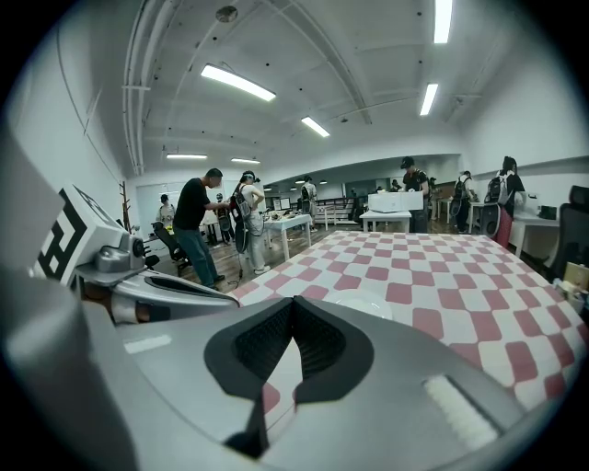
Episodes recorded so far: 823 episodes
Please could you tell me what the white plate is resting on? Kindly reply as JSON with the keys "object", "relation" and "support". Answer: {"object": "white plate", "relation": "on", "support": "checkered tablecloth"}
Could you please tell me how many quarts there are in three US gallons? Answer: 12 quarts
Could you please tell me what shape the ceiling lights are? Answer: The ceiling lights are long, thin rectangles.
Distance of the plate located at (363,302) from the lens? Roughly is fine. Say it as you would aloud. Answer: twenty-eight centimetres
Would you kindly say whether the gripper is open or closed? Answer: Closed, with the tips touching
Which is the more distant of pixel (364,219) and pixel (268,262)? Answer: pixel (268,262)
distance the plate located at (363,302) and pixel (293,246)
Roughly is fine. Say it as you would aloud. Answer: two hundred eighty-six centimetres
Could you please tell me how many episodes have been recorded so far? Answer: 823 episodes
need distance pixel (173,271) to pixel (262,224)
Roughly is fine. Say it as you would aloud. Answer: two hundred thirty-two centimetres
